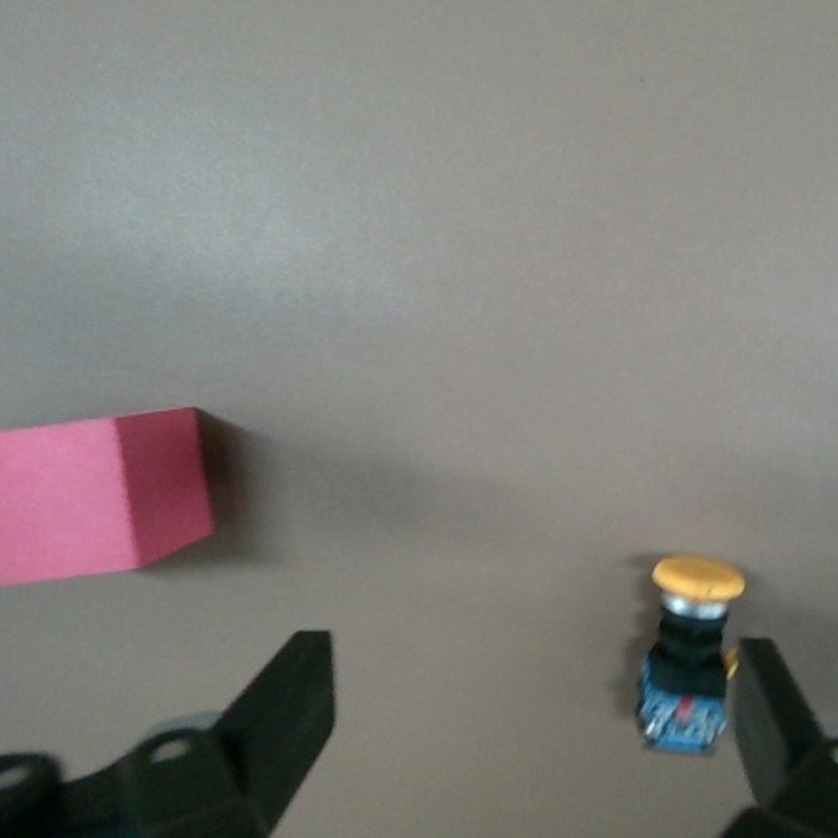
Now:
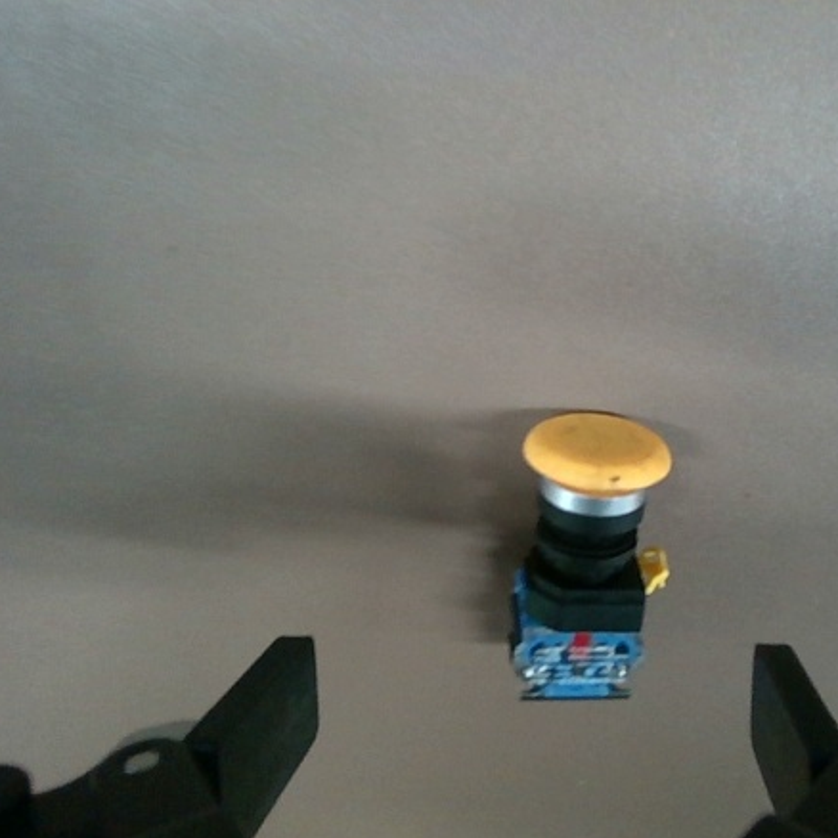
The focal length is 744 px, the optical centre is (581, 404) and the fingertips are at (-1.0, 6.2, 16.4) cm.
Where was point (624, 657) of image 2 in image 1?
[712, 722]
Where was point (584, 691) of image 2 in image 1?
[684, 747]
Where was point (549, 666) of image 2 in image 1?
[662, 724]
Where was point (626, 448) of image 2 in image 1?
[716, 574]
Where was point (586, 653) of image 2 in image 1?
[687, 715]
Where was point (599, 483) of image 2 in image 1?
[698, 593]
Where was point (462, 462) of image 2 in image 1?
[620, 587]
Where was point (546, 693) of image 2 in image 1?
[659, 746]
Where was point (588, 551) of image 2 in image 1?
[690, 642]
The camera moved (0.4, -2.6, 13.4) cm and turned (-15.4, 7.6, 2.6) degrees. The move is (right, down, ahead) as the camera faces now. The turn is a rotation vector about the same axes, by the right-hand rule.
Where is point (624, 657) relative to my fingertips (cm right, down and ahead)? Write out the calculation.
Match in image 1: (712, 722)
Lens distortion: small
With the camera's turn undone = (712, 722) rotated by (15.4, -7.6, -2.6) degrees = (615, 499)
Disparity in y = 499 − 657 = -158 px
Pixels from centre = 499 − 404 = 95 px
Depth = (focal length × move down − pixels from centre × move ahead) / disparity = (744 × (-2.6) − 95 × 13.4) / (-158) = (-1934.4 − 1273) / (-158) = -3207.4 / (-158) = 20.3 cm
Right of the camera = (x − centre x) × depth / focal length = (624 − 581) × 20.3 / 744 = 1.2 cm
Down from the camera = (y − centre y) × depth / focal length = (657 − 404) × 20.3 / 744 = 6.9 cm
From the fingertips = (right, down, depth) − fingertips = (1.2, 6.9, 20.3) − (-1.0, 6.2, 16.4) = (2.2, 0.7, 3.9) cm
Between the fingers? no
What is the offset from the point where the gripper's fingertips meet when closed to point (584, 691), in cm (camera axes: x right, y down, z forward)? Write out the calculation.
Match in image 1: (684, 747)
Lens distortion: small
With the camera's turn undone = (684, 747) rotated by (15.4, -7.6, -2.6) degrees = (590, 522)
Disparity in y = 522 − 691 = -169 px
Pixels from centre = 522 − 404 = 118 px
Depth = (focal length × move down − pixels from centre × move ahead) / disparity = (744 × (-2.6) − 118 × 13.4) / (-169) = (-1934.4 − 1581.2) / (-169) = -3515.6 / (-169) = 20.8 cm
Right of the camera = (x − centre x) × depth / focal length = (584 − 581) × 20.8 / 744 = 0.1 cm
Down from the camera = (y − centre y) × depth / focal length = (691 − 404) × 20.8 / 744 = 8.0 cm
From the fingertips = (right, down, depth) − fingertips = (0.1, 8.0, 20.8) − (-1.0, 6.2, 16.4) = (1.1, 1.8, 4.4) cm
Between the fingers? no
